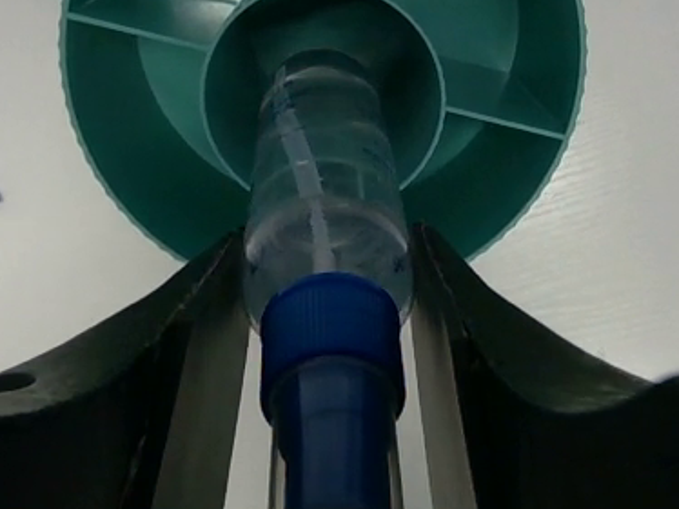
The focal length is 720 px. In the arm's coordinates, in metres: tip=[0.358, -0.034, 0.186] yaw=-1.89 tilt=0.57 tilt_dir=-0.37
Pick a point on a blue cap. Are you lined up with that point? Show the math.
Blue cap: pixel (333, 322)
Where the gripper would land: (330, 241)
Error right in the picture ≈ 0.001 m
Error up in the picture ≈ 0.003 m
Picture right, in the arm's axes = (cos(yaw), sin(yaw)) = (cos(-1.89), sin(-1.89)) = (-0.314, -0.949)
Picture up, in the arm's axes = (-sin(yaw), cos(yaw)) = (0.949, -0.314)
Move = error right · picture right + error up · picture up = 0.001 · (-0.314, -0.949) + 0.003 · (0.949, -0.314) = (0.003, -0.002) m
New position = tip + move = (0.358, -0.034) + (0.003, -0.002) = (0.361, -0.036) m
Distance to move = √(0.003² + (-0.002)²) = 0.004 m
Lined up (within 0.02 m)? 0.004 < 0.02, so yes
